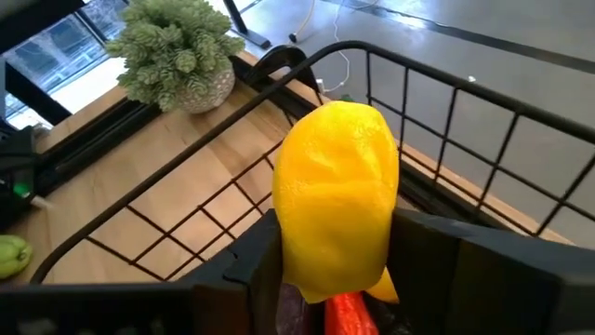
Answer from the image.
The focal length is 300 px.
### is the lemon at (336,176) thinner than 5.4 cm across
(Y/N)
Y

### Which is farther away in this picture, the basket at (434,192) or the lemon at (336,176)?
basket

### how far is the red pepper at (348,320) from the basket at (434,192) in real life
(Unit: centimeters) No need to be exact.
12

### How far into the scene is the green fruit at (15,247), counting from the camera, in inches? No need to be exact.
13

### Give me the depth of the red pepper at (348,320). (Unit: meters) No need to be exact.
0.17

